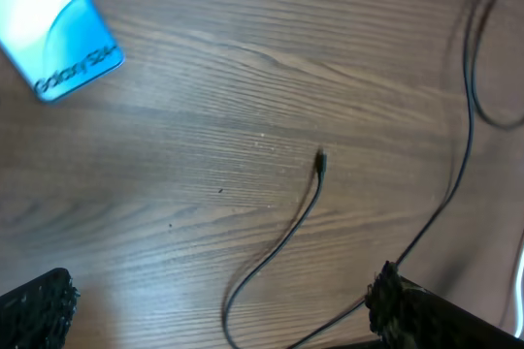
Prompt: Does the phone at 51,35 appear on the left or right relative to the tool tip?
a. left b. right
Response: a

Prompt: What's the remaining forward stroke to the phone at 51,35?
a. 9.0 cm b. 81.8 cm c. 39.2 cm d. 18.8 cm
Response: d

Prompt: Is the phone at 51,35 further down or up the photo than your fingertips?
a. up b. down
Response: a

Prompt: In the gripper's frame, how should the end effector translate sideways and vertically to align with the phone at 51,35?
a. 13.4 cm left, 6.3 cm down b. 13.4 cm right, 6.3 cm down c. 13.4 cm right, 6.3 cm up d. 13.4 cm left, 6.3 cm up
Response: d

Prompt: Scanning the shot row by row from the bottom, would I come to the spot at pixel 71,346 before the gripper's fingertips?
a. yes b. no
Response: a

